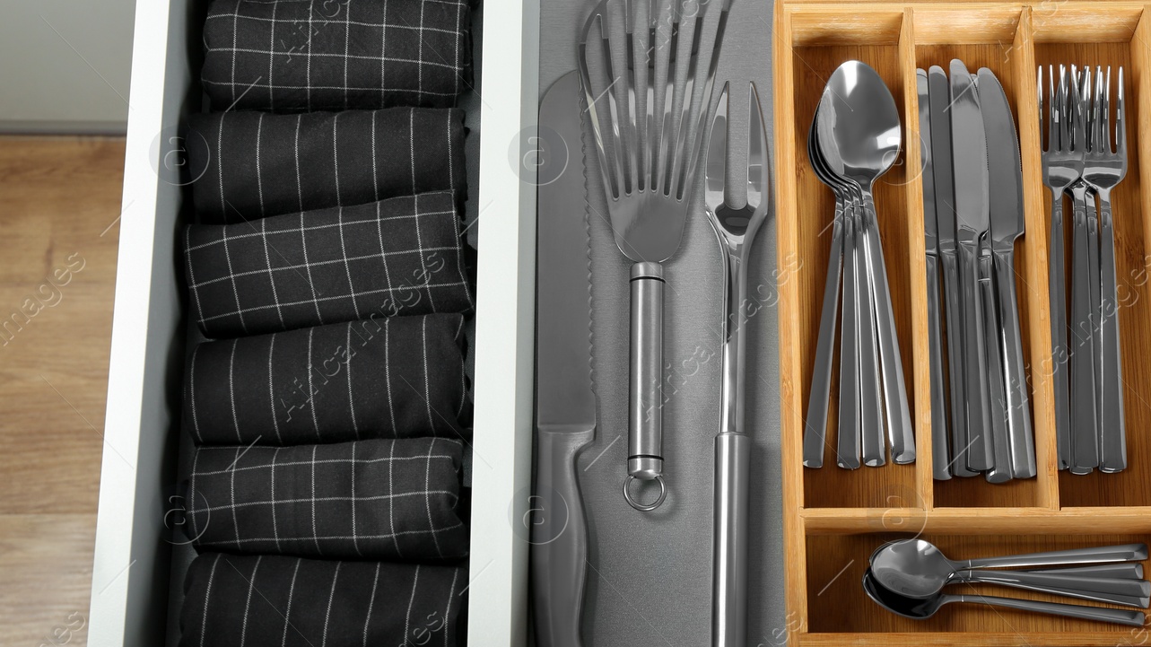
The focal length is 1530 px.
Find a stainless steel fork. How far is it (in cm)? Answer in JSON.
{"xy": [734, 380], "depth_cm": 77.7}
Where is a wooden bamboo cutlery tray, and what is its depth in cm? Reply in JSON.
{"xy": [1055, 500], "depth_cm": 72.8}
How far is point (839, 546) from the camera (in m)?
0.769
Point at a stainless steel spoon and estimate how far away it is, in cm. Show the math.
Position in the image: (866, 162)
Opposite edges: (851, 59), (903, 464)
Apparent size = sqrt((903 - 851)**2 + (464 - 59)**2) = 408 px
Physical size ~ 21.2 cm
Depth = focal length * physical size / apparent size = 1530 * 21.2 / 408 = 79.5 cm
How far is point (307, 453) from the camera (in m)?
0.730
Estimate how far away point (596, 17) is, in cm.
83.9
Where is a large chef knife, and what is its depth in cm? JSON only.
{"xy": [563, 387], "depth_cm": 77.7}
